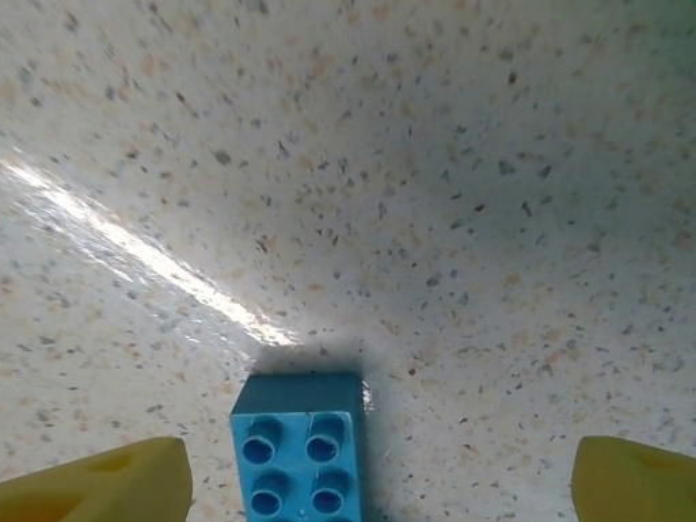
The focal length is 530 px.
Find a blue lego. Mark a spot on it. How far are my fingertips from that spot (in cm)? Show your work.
Where the fingertips would meet: at (380, 462), depth ≈ 9.3 cm
Blue lego: at (300, 477), depth ≈ 14.0 cm
Ahead = object depth - fingertip depth = 14.0 - 9.3 = 4.7 cm
Right of the fingertips ≈ -2.0 cm
Down from the fingertips ≈ 2.1 cm
Total distance = √(ahead² + right² + down²) = √(4.7² + (-2.0)² + 2.1²) = 5.5 cm
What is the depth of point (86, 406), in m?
0.16
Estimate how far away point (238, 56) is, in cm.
12.6
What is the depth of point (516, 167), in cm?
13.3
